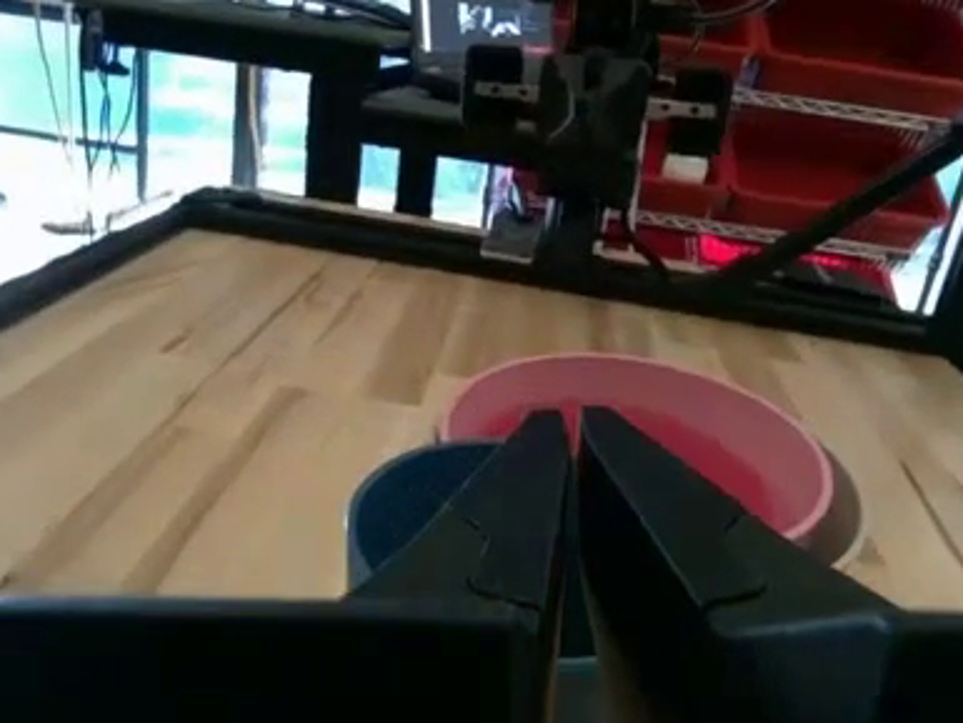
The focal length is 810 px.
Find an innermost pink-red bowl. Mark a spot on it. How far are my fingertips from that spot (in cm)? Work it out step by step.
Where the fingertips would meet: at (563, 456), depth ~ 11.0 cm
Innermost pink-red bowl: at (716, 426), depth ~ 36.0 cm
Forward = object depth - fingertip depth = 36.0 - 11.0 = 25.0 cm
Right of the fingertips ~ 9.2 cm
Down from the fingertips ~ 3.1 cm
Total distance = sqrt(forward**2 + right**2 + down**2) = sqrt(25.0**2 + 9.2**2 + 3.1**2) = 26.8 cm
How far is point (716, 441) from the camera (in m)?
0.36
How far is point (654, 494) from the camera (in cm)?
7.8
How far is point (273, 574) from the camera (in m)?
0.35
